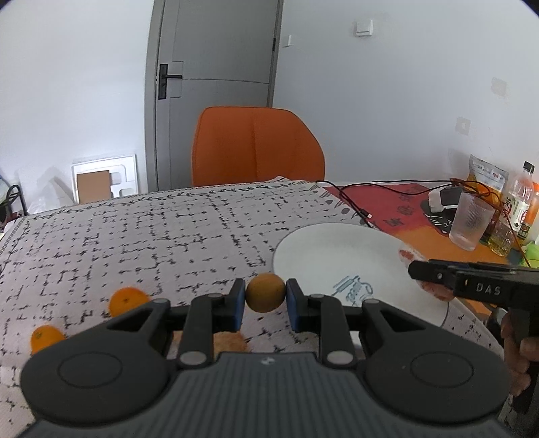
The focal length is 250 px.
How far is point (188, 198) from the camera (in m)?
0.448
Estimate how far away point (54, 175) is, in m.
1.189
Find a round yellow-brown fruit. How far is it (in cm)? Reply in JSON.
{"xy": [266, 289], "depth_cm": 13.6}
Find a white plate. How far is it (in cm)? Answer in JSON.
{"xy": [349, 262], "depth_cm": 31.1}
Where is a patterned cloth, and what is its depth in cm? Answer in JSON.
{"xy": [180, 245], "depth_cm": 31.8}
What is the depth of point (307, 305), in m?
0.105
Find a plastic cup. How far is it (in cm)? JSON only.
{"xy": [474, 213], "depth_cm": 36.6}
